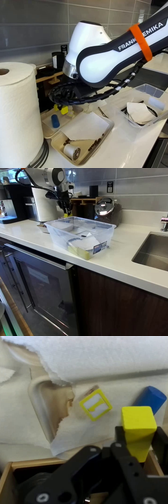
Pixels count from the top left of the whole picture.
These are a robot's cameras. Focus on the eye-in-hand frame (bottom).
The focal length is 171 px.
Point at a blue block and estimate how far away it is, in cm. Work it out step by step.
Position in the image: (151, 399)
Edges: (140, 394), (160, 408)
Apparent size = sqrt((160 - 140)^2 + (408 - 394)^2) = 24 px
Physical size: about 3.2 cm
Depth = focal length * physical size / apparent size = 171 * 3.2 / 24 = 22.8 cm
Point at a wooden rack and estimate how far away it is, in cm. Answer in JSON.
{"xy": [38, 462], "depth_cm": 29.3}
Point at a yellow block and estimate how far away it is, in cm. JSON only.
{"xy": [139, 417], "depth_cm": 16.1}
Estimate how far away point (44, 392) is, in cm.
19.8
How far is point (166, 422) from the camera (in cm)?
28.0
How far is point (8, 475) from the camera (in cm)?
27.4
